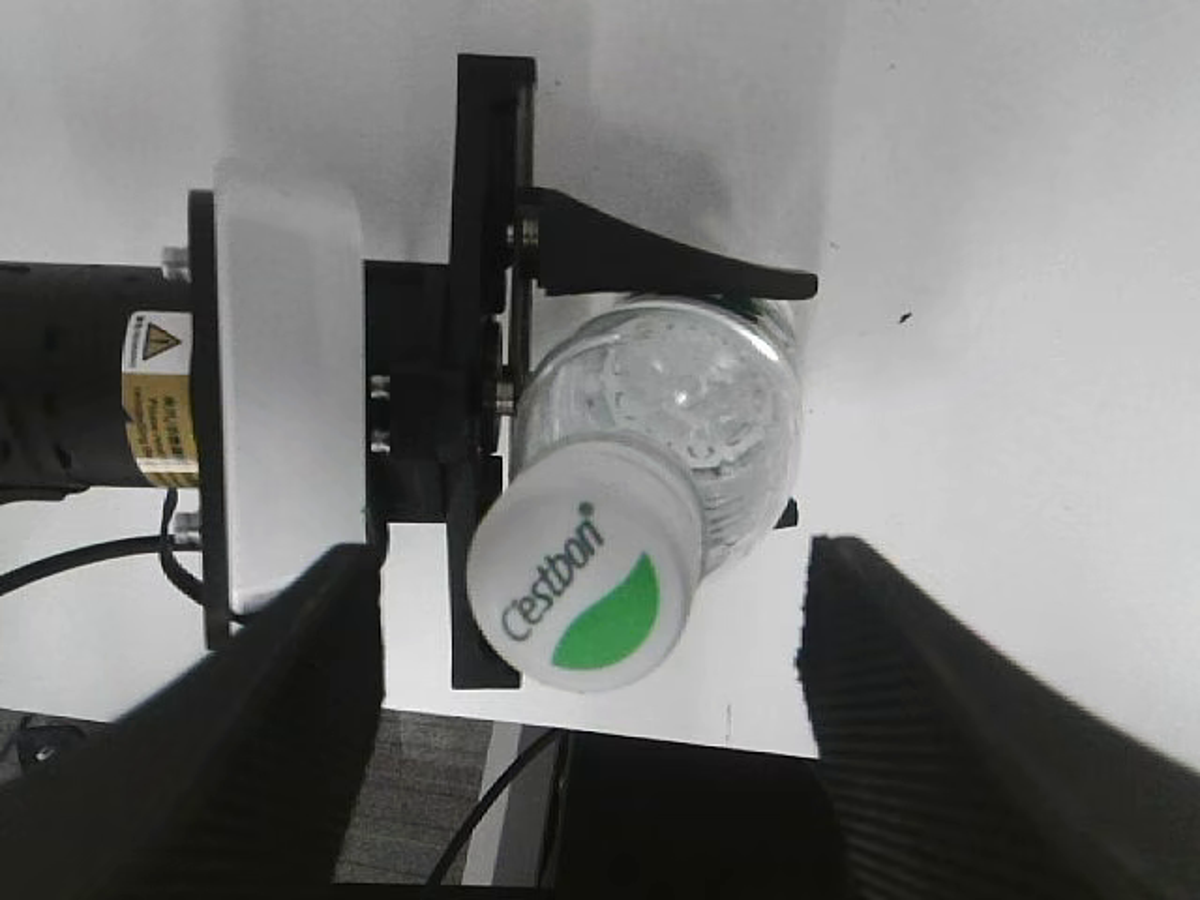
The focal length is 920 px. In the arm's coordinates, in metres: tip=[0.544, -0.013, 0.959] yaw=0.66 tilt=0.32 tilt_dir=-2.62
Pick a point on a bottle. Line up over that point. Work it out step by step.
Bottle: pixel (698, 422)
Spot straight below the gripper: (595, 608)
Gap right in the picture ~ 0.001 m
Gap up in the picture ~ 0.002 m
Picture right, in the arm's axes = (cos(yaw), sin(yaw)) = (cos(0.66), sin(0.66)) = (0.790, 0.613)
Picture up, in the arm's axes = (-sin(yaw), cos(yaw)) = (-0.613, 0.790)
Move = gap right * picture right + gap up * picture up = 0.001 * (0.790, 0.613) + 0.002 * (-0.613, 0.790) = (0.000, 0.002) m
Target = tip + move = (0.544, -0.013) + (0.000, 0.002) = (0.544, -0.011) m
Length of the move = sqrt(0.000**2 + 0.002**2) = 0.002 m
Lined up before moving (within 0.02 m)? 0.002 < 0.02, so yes
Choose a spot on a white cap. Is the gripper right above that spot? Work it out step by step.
White cap: pixel (589, 548)
Spot straight below the gripper: (595, 608)
Gap right in the picture ~ -0.001 m
Gap up in the picture ~ 0.008 m
Picture right, in the arm's axes = (cos(yaw), sin(yaw)) = (cos(0.66), sin(0.66)) = (0.790, 0.613)
Picture up, in the arm's axes = (-sin(yaw), cos(yaw)) = (-0.613, 0.790)
Move = gap right * picture right + gap up * picture up = -0.001 * (0.790, 0.613) + 0.008 * (-0.613, 0.790) = (-0.006, 0.006) m
Target = tip + move = (0.544, -0.013) + (-0.006, 0.006) = (0.538, -0.007) m
Length of the move = sqrt((-0.006)**2 + 0.006**2) = 0.008 m
Lined up (within 0.02 m)? 0.008 < 0.02, so yes
